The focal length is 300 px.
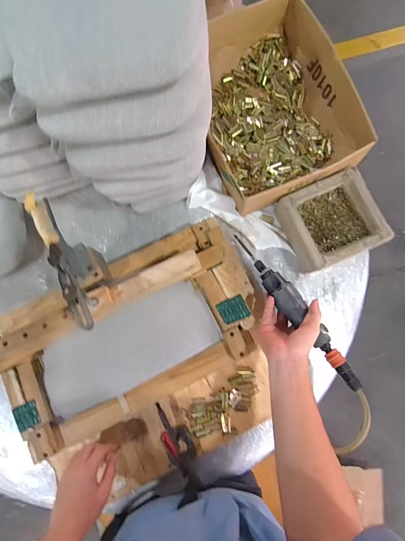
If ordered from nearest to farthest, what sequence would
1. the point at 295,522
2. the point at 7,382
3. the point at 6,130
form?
1. the point at 295,522
2. the point at 6,130
3. the point at 7,382

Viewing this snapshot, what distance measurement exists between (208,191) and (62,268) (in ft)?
1.115

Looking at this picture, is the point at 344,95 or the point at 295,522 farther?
the point at 344,95

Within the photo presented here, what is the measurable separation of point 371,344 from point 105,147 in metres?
1.573

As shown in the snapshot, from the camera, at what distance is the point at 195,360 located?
0.591 meters

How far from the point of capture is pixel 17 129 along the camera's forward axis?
43.3 cm

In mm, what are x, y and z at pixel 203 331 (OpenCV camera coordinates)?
(2, 121, 593)

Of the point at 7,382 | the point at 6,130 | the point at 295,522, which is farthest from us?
the point at 7,382

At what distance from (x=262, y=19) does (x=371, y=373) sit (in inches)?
60.11

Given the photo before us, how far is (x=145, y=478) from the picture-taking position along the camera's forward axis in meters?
0.605

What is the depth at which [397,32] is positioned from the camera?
5.680ft

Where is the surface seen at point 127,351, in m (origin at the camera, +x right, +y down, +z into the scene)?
(-0.146, 0.158, 0.575)

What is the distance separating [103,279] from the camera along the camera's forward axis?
568 millimetres

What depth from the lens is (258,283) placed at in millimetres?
651

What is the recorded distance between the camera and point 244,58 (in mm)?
717

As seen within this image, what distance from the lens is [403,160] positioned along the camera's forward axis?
69.92 inches

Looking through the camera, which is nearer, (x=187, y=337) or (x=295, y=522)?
(x=295, y=522)

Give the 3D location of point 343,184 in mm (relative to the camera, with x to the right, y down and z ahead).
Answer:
(301, -183, 646)

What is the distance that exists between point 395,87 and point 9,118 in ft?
6.814

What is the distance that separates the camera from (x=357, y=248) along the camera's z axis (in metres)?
0.595

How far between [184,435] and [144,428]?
8.2 cm

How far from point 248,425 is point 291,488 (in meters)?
0.212
